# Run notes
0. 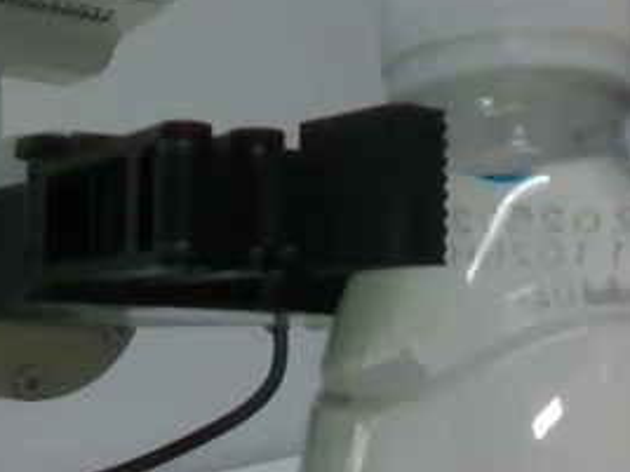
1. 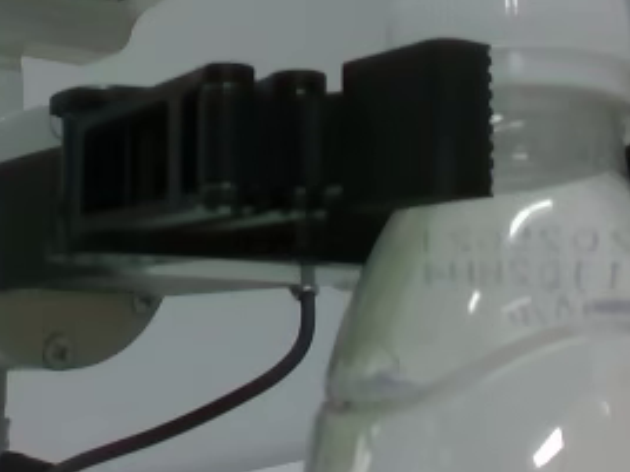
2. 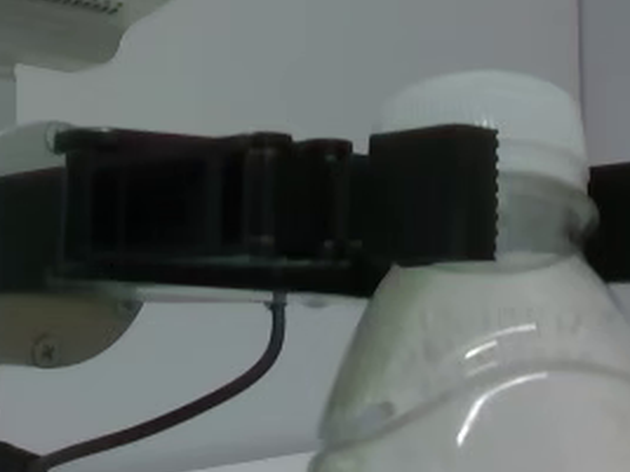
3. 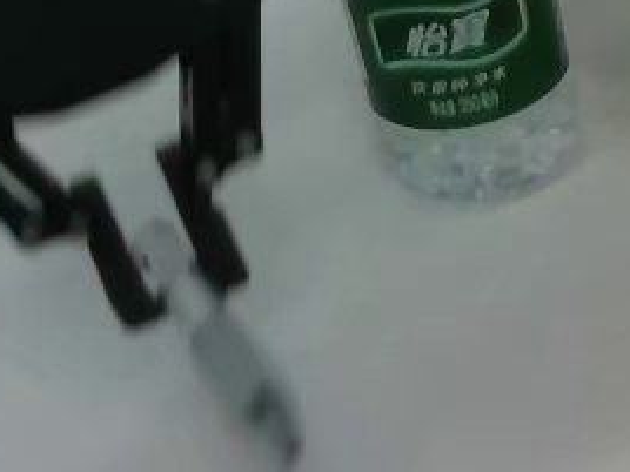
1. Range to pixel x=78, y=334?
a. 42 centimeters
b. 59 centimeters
a. 42 centimeters
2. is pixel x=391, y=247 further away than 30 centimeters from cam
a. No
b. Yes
b. Yes
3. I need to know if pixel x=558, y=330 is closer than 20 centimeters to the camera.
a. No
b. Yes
a. No
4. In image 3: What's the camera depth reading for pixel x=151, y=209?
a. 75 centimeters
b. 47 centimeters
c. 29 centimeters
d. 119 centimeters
b. 47 centimeters
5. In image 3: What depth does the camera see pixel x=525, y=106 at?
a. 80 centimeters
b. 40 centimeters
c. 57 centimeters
b. 40 centimeters
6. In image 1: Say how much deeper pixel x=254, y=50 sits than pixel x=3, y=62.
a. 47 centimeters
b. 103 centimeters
a. 47 centimeters
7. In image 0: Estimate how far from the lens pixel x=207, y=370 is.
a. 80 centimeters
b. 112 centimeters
a. 80 centimeters
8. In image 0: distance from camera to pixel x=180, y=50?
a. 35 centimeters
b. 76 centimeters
b. 76 centimeters
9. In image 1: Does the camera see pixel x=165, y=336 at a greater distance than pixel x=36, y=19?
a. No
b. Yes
b. Yes
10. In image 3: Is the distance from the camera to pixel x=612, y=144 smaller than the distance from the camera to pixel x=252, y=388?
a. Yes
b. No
b. No
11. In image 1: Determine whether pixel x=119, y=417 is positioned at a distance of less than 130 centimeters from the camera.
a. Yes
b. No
a. Yes
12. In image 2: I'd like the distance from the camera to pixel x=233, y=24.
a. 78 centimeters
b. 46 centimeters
a. 78 centimeters
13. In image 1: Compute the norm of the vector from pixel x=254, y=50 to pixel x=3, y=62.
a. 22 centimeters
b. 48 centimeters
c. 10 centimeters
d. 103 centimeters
b. 48 centimeters
